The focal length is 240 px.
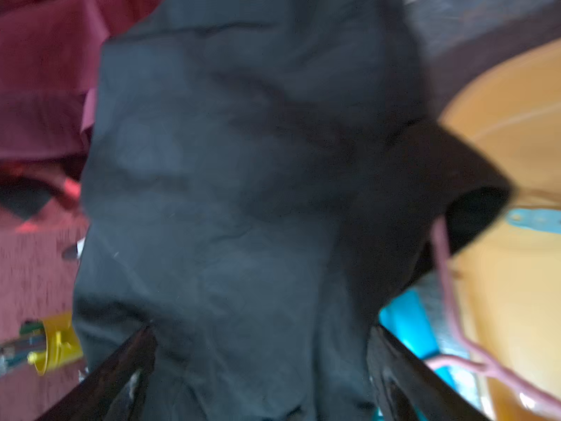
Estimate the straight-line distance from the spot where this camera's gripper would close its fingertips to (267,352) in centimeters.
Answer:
7.6

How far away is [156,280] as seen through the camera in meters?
0.177

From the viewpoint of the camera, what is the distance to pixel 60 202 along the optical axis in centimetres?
18.5

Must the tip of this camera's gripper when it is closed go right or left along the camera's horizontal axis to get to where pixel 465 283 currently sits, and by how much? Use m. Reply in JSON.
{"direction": "right", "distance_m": 0.146}

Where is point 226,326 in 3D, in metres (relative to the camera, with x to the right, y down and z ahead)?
(-0.040, 0.079, 0.172)

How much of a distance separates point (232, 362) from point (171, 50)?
201mm

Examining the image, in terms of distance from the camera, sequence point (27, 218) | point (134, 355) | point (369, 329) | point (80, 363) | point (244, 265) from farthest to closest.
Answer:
point (80, 363) → point (27, 218) → point (244, 265) → point (369, 329) → point (134, 355)

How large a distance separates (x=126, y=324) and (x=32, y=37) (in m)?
0.210

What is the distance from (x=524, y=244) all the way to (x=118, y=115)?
0.294 meters

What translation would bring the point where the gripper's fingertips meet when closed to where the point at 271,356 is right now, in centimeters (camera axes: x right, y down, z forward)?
(0.2, 4.1, 6.3)

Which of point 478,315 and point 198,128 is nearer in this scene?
point 198,128

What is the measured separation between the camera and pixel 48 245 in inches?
21.44

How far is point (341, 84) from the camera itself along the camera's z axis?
117 mm

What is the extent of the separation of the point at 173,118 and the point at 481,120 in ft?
0.694

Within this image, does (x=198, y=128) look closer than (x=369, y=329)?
No

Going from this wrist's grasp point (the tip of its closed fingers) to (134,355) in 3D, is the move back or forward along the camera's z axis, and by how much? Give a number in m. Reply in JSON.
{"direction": "back", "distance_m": 0.019}

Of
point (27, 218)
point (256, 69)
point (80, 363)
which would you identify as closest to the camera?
point (256, 69)

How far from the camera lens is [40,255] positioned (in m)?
0.531

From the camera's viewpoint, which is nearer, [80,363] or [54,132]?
[54,132]

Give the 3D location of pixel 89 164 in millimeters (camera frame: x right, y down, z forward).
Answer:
(-142, -32, 162)

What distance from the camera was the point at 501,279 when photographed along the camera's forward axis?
186 millimetres

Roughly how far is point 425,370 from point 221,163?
0.119 m

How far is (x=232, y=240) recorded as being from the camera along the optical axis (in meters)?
0.148

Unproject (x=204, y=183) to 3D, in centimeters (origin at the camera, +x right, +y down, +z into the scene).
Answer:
(-4.6, -1.6, 13.9)

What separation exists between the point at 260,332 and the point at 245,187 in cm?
9.3

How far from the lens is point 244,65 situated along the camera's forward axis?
0.421 ft

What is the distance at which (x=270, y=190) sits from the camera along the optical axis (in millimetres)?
131
